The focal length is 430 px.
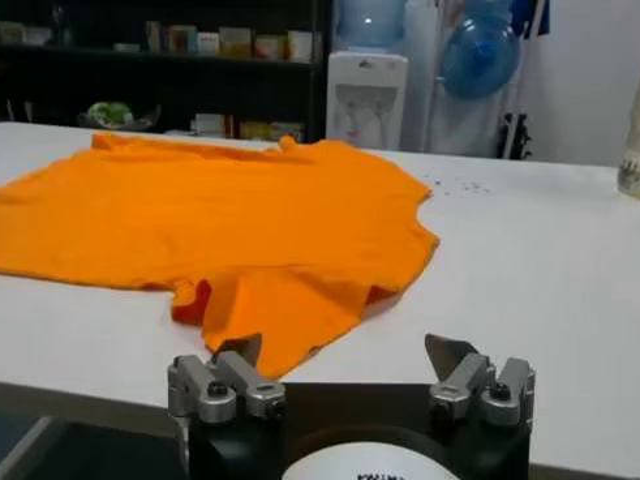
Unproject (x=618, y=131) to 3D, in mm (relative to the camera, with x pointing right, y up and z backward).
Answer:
(1342, 489, -1890)

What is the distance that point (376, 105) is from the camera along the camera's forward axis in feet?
5.487

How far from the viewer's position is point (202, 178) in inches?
24.16

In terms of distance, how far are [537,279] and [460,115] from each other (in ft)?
5.790

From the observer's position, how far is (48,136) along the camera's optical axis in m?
0.793

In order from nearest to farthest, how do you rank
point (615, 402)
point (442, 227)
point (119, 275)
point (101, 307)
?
point (615, 402), point (101, 307), point (119, 275), point (442, 227)

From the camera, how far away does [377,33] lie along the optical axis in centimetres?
163.4

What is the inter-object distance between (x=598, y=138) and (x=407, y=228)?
191.1 cm

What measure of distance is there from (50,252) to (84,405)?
0.206 m

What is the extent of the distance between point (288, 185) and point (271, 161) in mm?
113

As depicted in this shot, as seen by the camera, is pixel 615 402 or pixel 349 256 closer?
pixel 615 402

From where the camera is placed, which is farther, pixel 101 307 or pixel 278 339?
pixel 101 307

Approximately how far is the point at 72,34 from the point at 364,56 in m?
1.378

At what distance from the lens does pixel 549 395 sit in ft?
0.892

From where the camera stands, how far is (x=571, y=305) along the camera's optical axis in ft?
1.185

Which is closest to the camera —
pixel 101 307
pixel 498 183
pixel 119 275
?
pixel 101 307

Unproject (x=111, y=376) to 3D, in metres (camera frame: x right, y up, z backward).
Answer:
(-0.135, -0.088, -0.276)

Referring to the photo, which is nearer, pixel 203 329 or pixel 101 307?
pixel 203 329

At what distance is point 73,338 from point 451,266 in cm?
32.7

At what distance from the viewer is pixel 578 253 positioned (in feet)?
1.466

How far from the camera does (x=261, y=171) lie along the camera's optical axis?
0.646 metres

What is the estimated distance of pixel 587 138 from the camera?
6.313ft

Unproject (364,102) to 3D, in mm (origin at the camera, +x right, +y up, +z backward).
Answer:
(174, 539, -1672)
